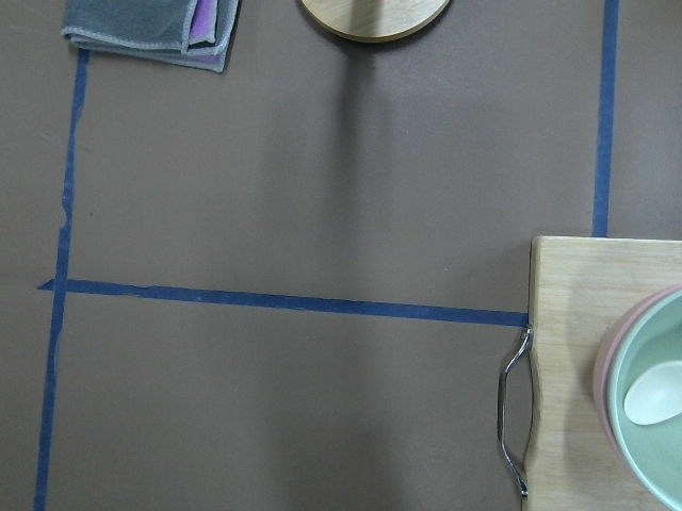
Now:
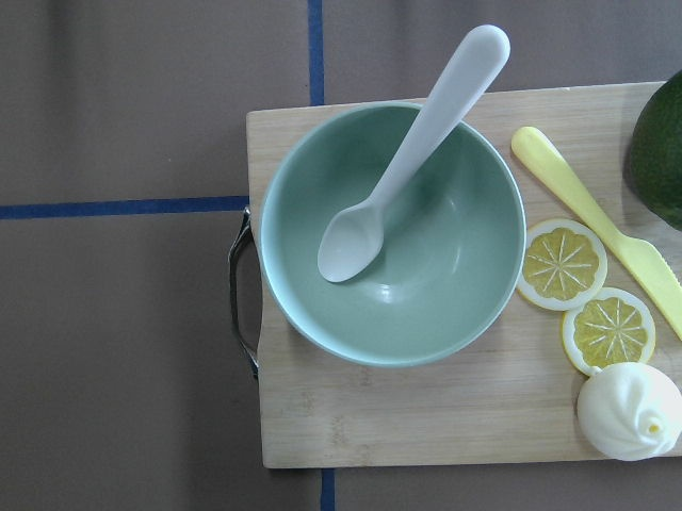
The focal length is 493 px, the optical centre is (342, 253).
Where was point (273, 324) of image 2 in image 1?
[549, 447]
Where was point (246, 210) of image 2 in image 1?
[530, 330]
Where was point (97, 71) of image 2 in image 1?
[380, 176]
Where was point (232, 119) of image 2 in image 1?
[512, 237]
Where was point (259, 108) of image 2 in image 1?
[542, 230]
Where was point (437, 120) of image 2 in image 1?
out of view
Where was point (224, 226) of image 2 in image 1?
[495, 340]
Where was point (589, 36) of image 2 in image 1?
out of view
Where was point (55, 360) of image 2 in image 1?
[313, 452]
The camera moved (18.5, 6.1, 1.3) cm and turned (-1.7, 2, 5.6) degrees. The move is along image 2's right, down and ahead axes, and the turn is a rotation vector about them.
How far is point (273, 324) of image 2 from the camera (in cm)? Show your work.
In image 1: (549, 447)
Lens distortion: small
With the camera's turn undone = (549, 447) rotated by (1.7, -2, -5.6) degrees = (544, 408)
Shift in x = 544 − 273 = 271 px
Pixels from centre = 544 − 342 = 202 px
Depth = (focal length × move right − pixels from centre × move ahead) / shift = (493 × 18.5 − 202 × 1.3) / 271 = (9120.5 − 262.6) / 271 = 8857.9 / 271 = 32.7 cm
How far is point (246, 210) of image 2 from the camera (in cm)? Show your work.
In image 1: (530, 330)
Lens distortion: small
With the camera's turn undone = (530, 330) rotated by (1.7, -2, -5.6) degrees = (516, 297)
Shift in x = 516 − 246 = 270 px
Pixels from centre = 516 − 342 = 174 px
Depth = (focal length × move right − pixels from centre × move ahead) / shift = (493 × 18.5 − 174 × 1.3) / 270 = (9120.5 − 226.2) / 270 = 8894.3 / 270 = 32.9 cm
